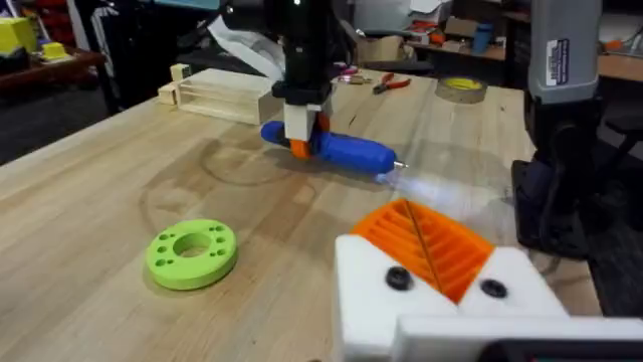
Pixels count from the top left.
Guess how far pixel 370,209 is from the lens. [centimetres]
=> 46.6 centimetres
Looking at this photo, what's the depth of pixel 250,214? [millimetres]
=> 452 millimetres
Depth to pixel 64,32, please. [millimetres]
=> 2949 millimetres
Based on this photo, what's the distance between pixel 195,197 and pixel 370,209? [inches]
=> 9.0 inches
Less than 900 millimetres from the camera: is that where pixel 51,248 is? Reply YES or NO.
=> YES
